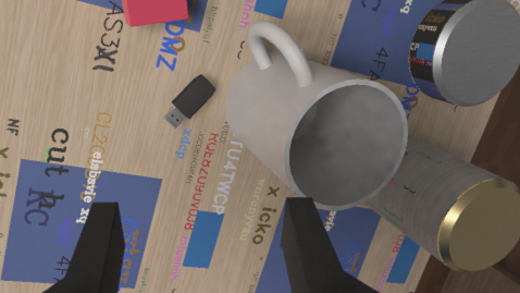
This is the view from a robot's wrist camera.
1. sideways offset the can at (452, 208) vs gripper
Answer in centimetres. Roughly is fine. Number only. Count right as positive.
15
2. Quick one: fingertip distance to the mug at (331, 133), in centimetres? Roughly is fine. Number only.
23
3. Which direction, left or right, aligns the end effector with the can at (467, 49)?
right
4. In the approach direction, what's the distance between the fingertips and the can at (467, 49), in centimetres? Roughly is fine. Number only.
22
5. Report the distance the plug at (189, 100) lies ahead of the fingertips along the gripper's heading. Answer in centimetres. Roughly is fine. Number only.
19
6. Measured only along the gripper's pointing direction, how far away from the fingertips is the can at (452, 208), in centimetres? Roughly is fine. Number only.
10
